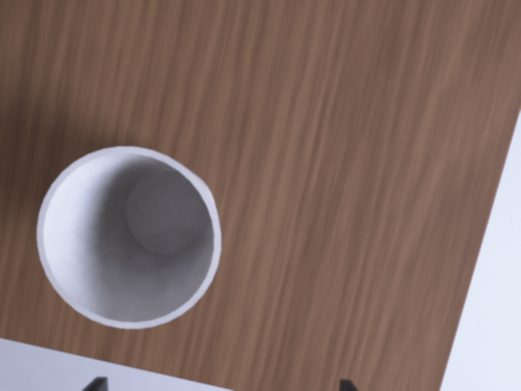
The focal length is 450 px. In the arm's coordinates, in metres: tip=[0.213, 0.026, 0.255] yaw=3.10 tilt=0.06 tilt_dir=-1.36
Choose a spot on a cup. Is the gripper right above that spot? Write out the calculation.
Cup: pixel (129, 237)
Going straight down, the gripper lands at: (251, 242)
Error right in the image ≈ -0.073 m
Error up in the image ≈ 0.005 m
Image right, in the arm's axes = (cos(yaw), sin(yaw)) = (cos(3.10), sin(3.10)) = (-0.999, 0.042)
Image up, in the arm's axes = (-sin(yaw), cos(yaw)) = (-0.042, -0.999)
Move = error right × image right + error up × image up = -0.073 × (-0.999, 0.042) + 0.005 × (-0.042, -0.999) = (0.073, -0.008) m
Goal = tip + move = (0.213, 0.026) + (0.073, -0.008) = (0.286, 0.018) m
Length of the move = √(0.073² + (-0.008)²) = 0.073 m
Lined up (within 0.02 m)? 0.073 ≥ 0.02, so no
